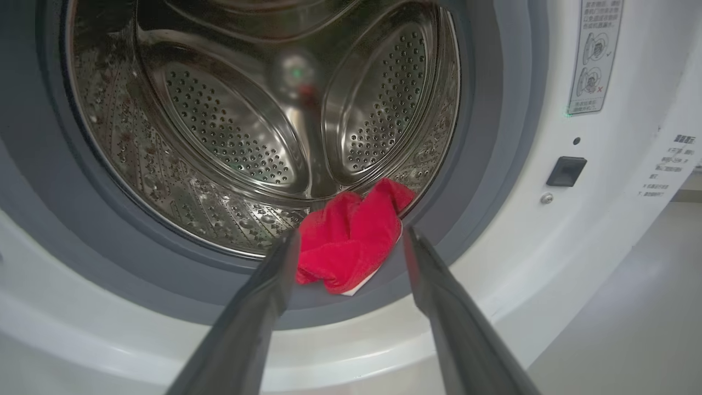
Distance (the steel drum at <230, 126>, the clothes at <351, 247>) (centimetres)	39
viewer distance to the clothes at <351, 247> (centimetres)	25
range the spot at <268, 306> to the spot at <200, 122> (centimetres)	53
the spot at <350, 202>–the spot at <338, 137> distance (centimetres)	24
